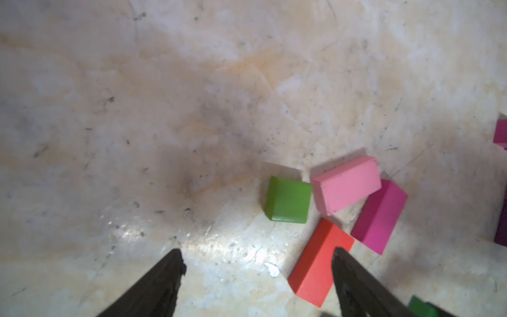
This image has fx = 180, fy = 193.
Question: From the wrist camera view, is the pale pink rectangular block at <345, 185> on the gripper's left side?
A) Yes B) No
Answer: B) No

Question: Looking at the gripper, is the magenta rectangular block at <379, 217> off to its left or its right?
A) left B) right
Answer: B) right

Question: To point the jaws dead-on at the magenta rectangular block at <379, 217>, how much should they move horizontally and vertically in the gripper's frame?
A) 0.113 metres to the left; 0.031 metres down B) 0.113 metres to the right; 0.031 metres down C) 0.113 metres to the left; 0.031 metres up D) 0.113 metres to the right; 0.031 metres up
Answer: B) 0.113 metres to the right; 0.031 metres down

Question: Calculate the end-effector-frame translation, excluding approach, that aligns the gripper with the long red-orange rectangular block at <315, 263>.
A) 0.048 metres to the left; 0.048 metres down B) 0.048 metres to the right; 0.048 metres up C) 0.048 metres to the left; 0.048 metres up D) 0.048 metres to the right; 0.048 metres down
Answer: D) 0.048 metres to the right; 0.048 metres down

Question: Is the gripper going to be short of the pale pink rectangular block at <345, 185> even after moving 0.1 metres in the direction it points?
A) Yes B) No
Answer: B) No

